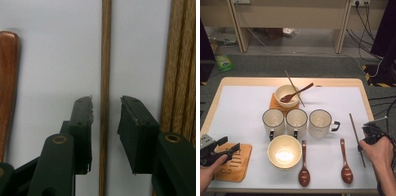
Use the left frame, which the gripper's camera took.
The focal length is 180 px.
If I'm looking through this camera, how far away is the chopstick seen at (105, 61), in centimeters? 11.8
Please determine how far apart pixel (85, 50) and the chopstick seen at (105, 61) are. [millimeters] 16
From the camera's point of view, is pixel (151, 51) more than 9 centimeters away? Yes
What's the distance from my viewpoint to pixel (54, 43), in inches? 4.7
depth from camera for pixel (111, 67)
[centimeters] 11.9
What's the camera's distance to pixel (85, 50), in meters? 0.119
